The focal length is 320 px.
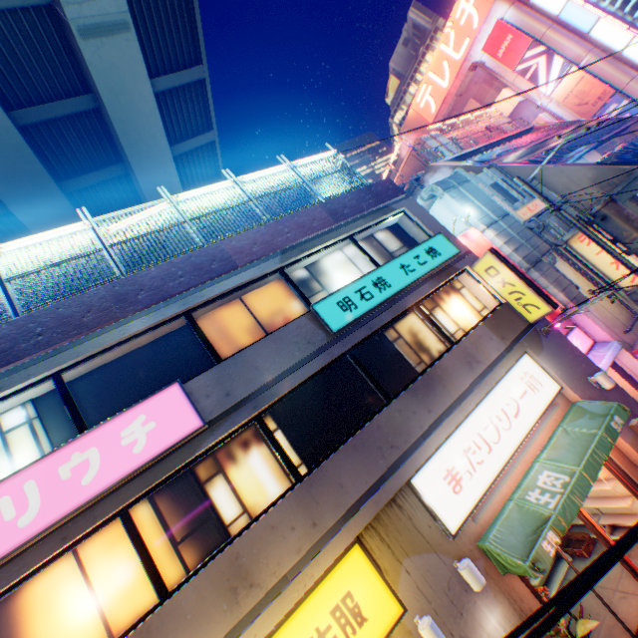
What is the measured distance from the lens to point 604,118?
2933 cm

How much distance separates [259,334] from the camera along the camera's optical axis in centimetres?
832

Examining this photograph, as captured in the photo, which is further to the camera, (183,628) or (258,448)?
(258,448)

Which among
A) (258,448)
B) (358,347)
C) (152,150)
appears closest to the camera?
(258,448)

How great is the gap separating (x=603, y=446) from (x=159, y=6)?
2174cm

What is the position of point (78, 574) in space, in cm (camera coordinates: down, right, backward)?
(430, -404, -536)

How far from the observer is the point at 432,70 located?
39.2 m

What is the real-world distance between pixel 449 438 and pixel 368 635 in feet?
13.1

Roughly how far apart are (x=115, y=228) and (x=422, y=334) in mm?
8924

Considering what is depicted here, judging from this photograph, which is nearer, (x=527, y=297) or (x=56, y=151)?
(x=527, y=297)

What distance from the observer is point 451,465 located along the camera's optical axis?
7191mm

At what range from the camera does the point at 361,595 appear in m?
5.66

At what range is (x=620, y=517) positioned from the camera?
28.6ft

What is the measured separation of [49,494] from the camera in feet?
17.1

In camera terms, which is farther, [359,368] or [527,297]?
[527,297]

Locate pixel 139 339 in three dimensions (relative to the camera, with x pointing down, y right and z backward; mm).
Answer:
(468, -4125, -7312)

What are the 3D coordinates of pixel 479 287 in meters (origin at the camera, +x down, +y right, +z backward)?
(-1.04, 5.32, -10.54)

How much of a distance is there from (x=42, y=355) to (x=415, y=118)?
50.4 meters

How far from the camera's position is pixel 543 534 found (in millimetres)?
6051

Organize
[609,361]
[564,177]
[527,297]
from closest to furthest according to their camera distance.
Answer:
[527,297] < [609,361] < [564,177]

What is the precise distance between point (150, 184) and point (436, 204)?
1529 centimetres

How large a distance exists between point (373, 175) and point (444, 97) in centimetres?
3150

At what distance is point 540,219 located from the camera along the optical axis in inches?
617
